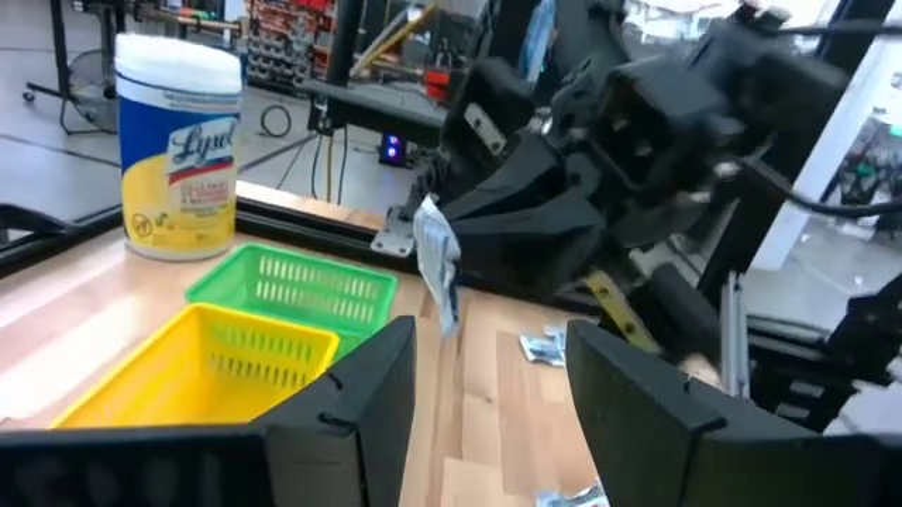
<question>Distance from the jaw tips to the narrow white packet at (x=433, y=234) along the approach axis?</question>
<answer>Approximately 7.8 centimetres</answer>
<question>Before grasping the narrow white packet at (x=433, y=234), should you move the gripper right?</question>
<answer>No</answer>
